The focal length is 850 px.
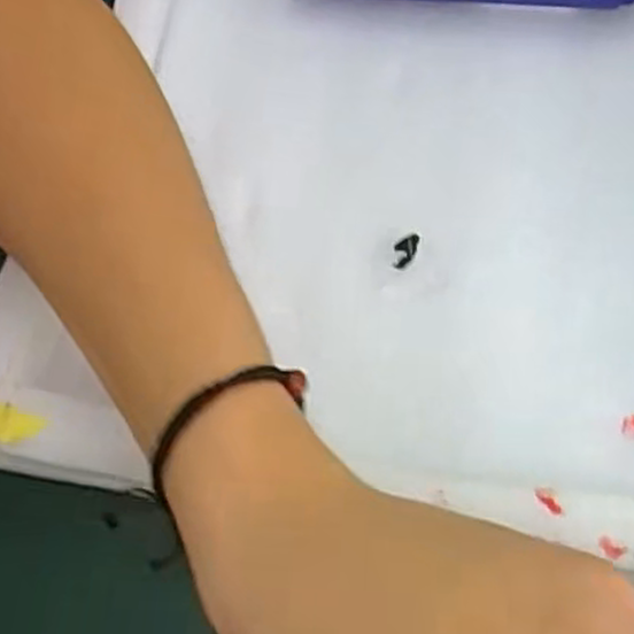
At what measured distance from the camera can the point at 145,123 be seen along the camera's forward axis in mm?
264

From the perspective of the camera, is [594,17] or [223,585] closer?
[223,585]

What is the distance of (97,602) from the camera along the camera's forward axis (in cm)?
32.3

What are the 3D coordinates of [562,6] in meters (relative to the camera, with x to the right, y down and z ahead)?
(0.111, -0.140, 0.361)

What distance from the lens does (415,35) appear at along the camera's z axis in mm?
364

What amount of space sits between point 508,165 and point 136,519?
0.197 m

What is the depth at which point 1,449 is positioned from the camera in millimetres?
285

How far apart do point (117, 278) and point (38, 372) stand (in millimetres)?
72

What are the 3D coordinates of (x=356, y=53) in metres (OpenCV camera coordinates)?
(0.018, -0.117, 0.360)

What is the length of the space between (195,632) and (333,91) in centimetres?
21.3

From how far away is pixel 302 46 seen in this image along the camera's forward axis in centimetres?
36.2

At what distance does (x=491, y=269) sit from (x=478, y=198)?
30 millimetres

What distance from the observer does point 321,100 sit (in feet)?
1.160

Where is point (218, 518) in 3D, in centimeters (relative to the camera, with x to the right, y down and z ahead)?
(-2.2, 4.5, 20.9)

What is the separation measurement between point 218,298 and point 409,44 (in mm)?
183

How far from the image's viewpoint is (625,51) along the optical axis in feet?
1.155

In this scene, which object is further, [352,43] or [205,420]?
[352,43]

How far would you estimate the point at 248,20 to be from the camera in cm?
37.1

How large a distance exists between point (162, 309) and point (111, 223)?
0.099 ft

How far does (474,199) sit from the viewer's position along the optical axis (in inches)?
13.35
